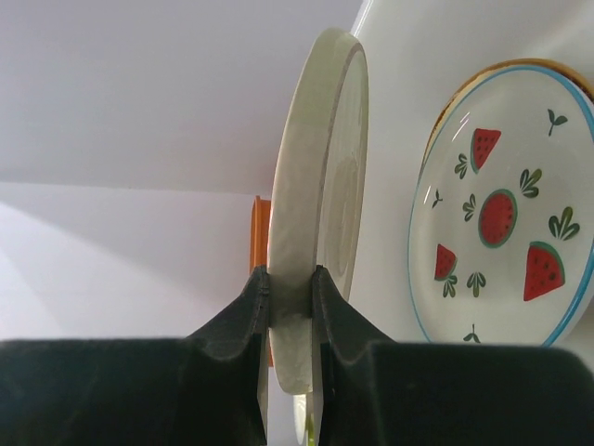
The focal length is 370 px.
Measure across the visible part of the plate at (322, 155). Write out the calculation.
Real size ≈ 14.9 cm
Edge pixels: (295, 394), (336, 29)
Size in pixels = √((336 − 295)² + (394 − 29)²) = 367 px
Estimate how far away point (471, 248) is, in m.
0.273
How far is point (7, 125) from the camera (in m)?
0.620
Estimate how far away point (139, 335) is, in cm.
97.2
